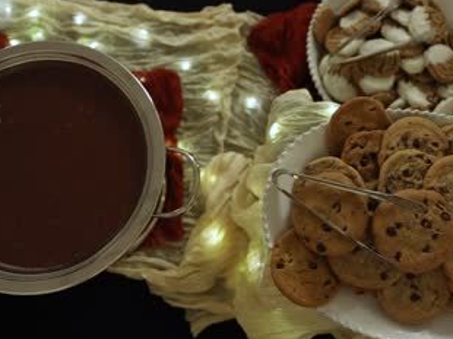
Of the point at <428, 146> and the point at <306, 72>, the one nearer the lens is the point at <428, 146>.
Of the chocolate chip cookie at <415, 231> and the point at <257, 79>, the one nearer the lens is the chocolate chip cookie at <415, 231>.
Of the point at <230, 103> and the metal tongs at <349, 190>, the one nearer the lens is the metal tongs at <349, 190>.
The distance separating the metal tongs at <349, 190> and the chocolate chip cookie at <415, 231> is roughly 2.6 inches.
